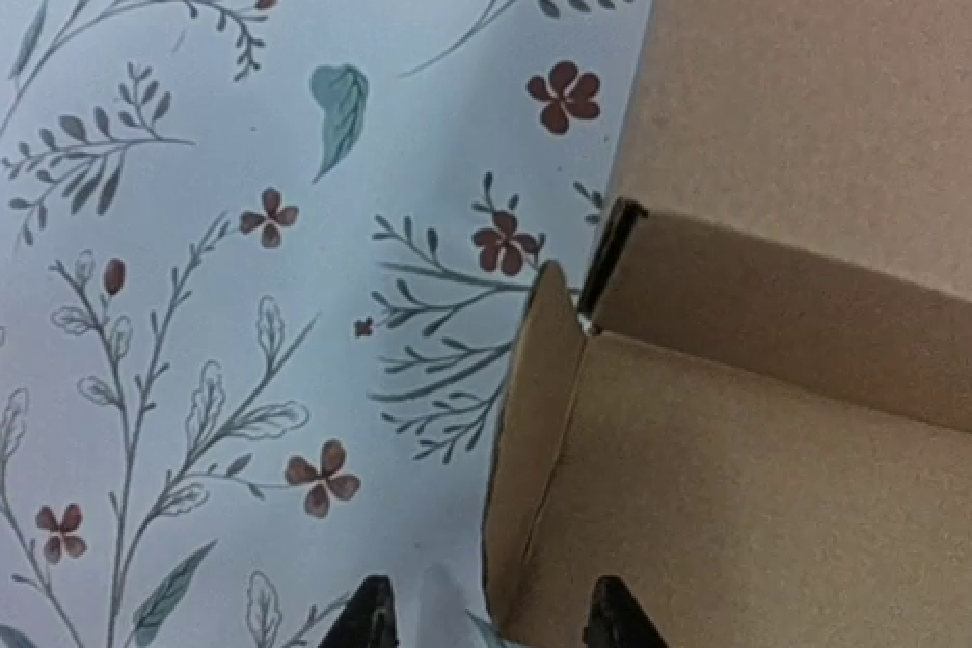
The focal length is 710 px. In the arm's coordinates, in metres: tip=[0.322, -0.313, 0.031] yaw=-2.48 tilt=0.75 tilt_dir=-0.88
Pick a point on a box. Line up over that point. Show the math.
Box: pixel (846, 418)
Going straight down, the gripper lands at: (498, 590)
Offset right in the image ~ 0.068 m
Offset up in the image ~ 0.028 m
Image right, in the arm's axes = (cos(yaw), sin(yaw)) = (cos(-2.48), sin(-2.48)) = (-0.789, -0.614)
Image up, in the arm's axes = (-sin(yaw), cos(yaw)) = (0.614, -0.789)
Move = offset right * image right + offset up * image up = 0.068 * (-0.789, -0.614) + 0.028 * (0.614, -0.789) = (-0.036, -0.064) m
New position = tip + move = (0.322, -0.313) + (-0.036, -0.064) = (0.286, -0.377) m
Distance to move = sqrt((-0.036)**2 + (-0.064)**2) = 0.073 m
Lined up before moving (within 0.02 m)? 0.073 >= 0.02, so no
